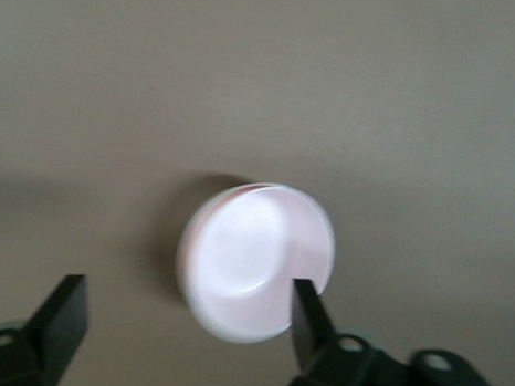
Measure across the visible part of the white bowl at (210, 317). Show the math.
Actual size ≈ 12.4 cm
Edge pixels: (255, 184), (255, 342)
Size in the image = 342 − 184 = 158 px
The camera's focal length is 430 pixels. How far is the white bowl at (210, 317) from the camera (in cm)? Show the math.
Distance from the camera = focal length × actual size ÷ size in the image = 430 × 12.4 ÷ 158 = 33.7 cm
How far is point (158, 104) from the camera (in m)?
0.34
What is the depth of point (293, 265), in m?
0.36
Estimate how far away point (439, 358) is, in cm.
10.3
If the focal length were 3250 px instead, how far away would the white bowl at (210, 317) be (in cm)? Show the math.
Distance from the camera = focal length × actual size ÷ size in the image = 3250 × 12.4 ÷ 158 = 255.1 cm
